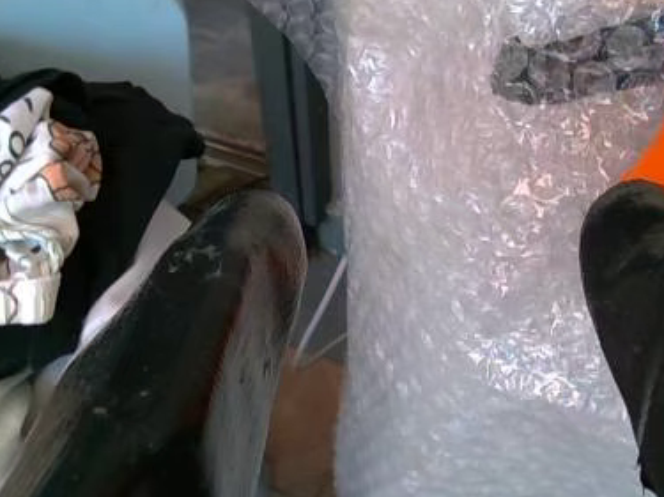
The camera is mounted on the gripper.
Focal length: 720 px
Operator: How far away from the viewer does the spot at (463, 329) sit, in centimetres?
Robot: 24.6
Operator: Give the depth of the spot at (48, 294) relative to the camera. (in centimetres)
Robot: 31.8
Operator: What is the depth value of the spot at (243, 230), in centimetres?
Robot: 8.7
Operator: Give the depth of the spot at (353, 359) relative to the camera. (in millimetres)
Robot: 329
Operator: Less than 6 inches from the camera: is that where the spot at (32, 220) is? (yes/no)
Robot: no
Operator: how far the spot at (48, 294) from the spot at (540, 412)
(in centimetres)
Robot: 20.9
